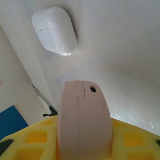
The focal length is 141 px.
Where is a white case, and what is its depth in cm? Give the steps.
Location: (54, 31)
Endpoints: (47, 8), (61, 55)
Size in pixels = sqrt((61 - 47)^2 + (55 - 8)^2) = 49 px
Actual size: about 4.3 cm
Distance = focal length * actual size / size in pixels = 141 * 4.3 / 49 = 12.4 cm
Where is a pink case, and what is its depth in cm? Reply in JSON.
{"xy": [82, 120], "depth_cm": 6.6}
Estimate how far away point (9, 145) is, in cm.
5.9
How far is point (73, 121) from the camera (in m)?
0.065
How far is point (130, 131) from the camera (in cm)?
7.1
